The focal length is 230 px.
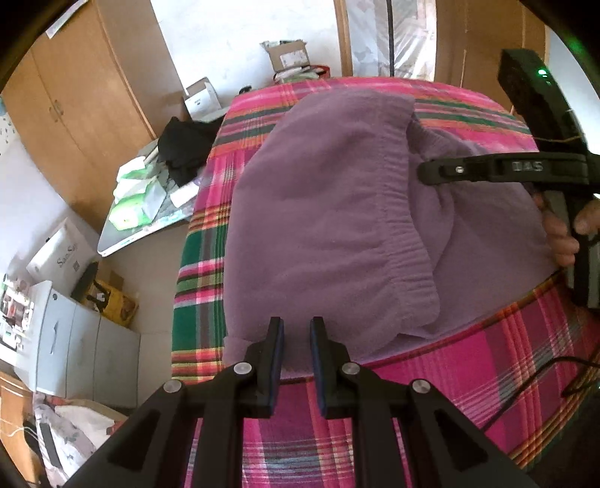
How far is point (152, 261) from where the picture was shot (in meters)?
1.126

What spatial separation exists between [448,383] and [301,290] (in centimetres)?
11.9

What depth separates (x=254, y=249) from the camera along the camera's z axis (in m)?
0.155

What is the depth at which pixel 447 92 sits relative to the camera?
0.363m

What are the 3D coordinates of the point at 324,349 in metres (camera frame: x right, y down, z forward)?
(0.011, 0.036, 0.090)

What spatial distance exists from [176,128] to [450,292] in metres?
0.674

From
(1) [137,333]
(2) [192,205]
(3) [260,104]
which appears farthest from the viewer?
(1) [137,333]

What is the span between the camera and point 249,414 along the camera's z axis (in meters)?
0.064

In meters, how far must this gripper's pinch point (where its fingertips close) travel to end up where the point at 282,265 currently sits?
0.038

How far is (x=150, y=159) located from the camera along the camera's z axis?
1.984ft

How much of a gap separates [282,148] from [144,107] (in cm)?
95.3

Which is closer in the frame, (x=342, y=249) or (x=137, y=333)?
(x=342, y=249)

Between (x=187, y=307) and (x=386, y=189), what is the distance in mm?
177

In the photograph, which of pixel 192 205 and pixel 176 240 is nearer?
pixel 192 205

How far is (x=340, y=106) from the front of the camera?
0.476 feet

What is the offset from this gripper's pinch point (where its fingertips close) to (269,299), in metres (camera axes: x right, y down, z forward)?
(-0.017, -0.013, 0.007)

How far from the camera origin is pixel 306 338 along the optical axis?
5.01 inches

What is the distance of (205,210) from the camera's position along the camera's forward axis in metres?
0.226

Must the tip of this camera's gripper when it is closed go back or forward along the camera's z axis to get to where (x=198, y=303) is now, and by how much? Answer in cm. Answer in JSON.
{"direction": "forward", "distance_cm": 4.3}

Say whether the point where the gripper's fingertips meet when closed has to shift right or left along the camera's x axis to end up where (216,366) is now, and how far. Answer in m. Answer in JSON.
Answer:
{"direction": "left", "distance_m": 0.058}

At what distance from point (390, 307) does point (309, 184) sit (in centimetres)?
10.1

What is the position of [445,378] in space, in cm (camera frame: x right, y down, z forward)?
(9.8, 7.7, 11.6)

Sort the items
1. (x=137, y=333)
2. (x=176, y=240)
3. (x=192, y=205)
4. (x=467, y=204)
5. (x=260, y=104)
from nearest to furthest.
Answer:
(x=467, y=204) < (x=260, y=104) < (x=192, y=205) < (x=137, y=333) < (x=176, y=240)

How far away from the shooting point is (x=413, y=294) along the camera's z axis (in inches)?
4.96

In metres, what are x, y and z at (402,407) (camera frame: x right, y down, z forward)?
(0.035, 0.048, 0.061)

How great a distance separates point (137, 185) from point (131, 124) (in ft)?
1.738

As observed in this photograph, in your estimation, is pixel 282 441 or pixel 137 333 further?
pixel 137 333
